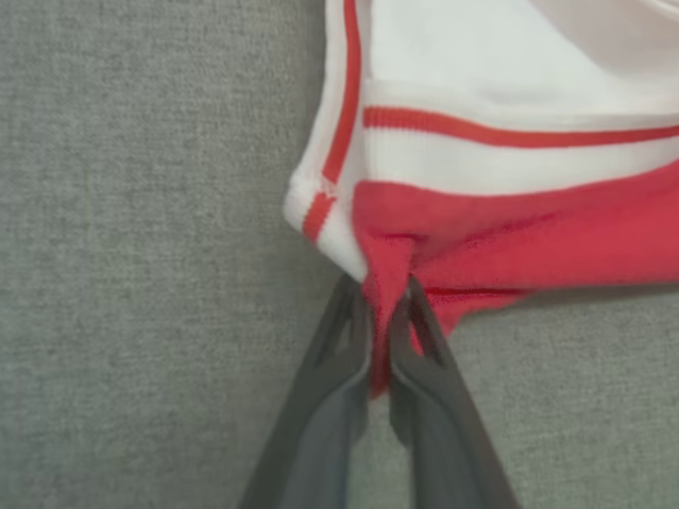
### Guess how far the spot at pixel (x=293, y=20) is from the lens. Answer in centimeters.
Roughly 13.9 centimeters

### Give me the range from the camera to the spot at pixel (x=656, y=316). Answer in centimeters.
Roughly 14.2 centimeters

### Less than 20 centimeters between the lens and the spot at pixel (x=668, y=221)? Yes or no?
Yes

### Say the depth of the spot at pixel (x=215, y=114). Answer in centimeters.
Roughly 12.6 centimeters

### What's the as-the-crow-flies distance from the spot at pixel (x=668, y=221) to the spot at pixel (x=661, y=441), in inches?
Roughly 2.5 inches

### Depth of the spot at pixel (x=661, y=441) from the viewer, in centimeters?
Roughly 13.6 centimeters

